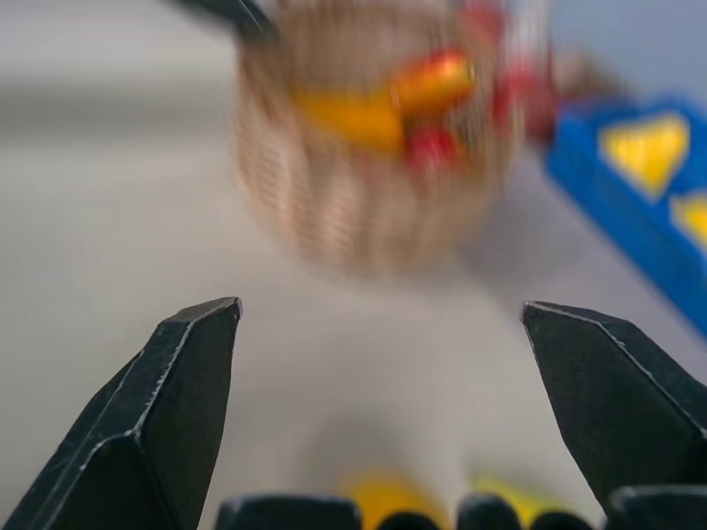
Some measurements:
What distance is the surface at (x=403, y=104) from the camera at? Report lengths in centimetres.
about 32.3 cm

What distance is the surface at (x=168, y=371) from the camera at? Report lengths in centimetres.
about 6.5 cm

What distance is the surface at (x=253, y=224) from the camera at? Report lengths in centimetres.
about 30.4 cm

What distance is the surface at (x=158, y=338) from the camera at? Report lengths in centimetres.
about 7.2 cm

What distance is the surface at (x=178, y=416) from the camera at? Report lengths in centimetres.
about 6.6 cm

